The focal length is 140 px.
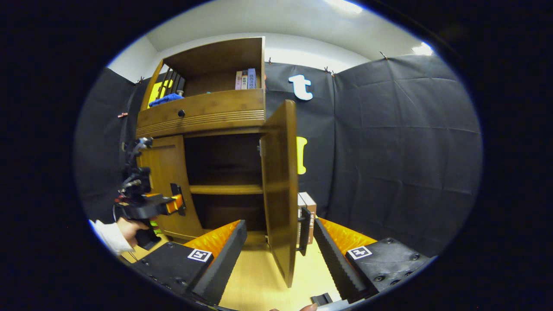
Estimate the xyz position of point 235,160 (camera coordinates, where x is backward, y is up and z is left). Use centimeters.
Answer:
(-75.2, -1.1, 23.4)

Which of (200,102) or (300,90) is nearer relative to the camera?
(200,102)

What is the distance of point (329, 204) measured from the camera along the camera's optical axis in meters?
1.120

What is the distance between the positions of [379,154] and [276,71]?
3.361 ft

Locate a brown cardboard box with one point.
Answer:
(309, 207)

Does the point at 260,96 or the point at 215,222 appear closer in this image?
the point at 260,96

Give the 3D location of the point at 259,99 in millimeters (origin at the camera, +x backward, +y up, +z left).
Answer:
(-404, 215, 59)

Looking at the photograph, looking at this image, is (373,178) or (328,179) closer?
(373,178)

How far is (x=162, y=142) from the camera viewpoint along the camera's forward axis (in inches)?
14.49

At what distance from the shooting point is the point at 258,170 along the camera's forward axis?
768 millimetres

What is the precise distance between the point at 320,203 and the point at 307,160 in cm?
45.0

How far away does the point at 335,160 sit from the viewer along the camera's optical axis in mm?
1067

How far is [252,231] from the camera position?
57.5cm

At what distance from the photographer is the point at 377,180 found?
28.28 inches

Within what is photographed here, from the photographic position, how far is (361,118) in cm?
80.8

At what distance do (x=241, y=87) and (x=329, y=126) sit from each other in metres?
0.766

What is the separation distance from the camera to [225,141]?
0.729m

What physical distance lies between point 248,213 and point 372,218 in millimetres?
846
